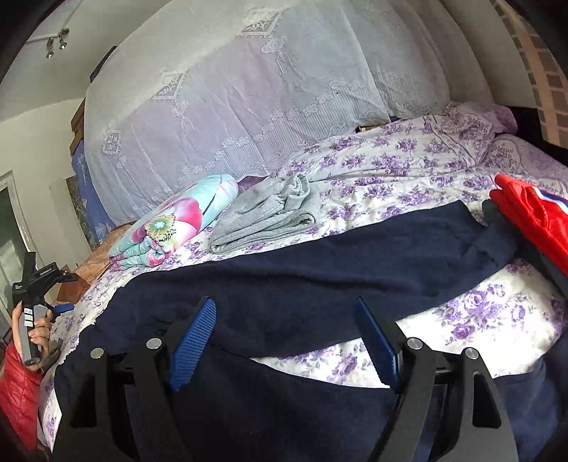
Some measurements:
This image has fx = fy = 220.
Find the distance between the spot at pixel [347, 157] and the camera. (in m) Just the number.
0.539
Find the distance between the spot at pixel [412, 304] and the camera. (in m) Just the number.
0.166
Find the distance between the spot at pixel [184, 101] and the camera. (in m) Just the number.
0.670
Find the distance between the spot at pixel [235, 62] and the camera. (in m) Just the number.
0.569
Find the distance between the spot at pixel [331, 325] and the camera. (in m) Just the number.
0.184
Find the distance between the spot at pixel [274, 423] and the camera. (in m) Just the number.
0.120
